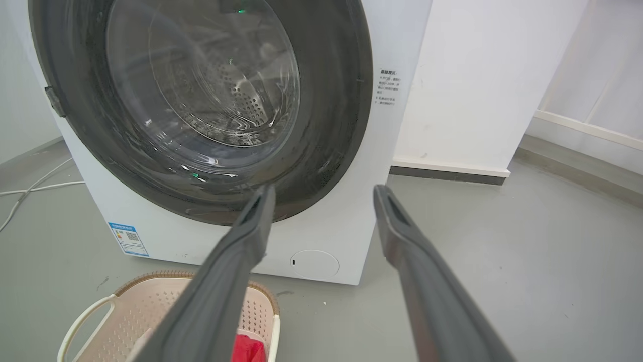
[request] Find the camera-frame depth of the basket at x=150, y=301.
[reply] 18.8 in
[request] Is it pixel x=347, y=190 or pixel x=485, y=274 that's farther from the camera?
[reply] Pixel x=485, y=274
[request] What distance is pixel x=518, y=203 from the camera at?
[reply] 38.4 in
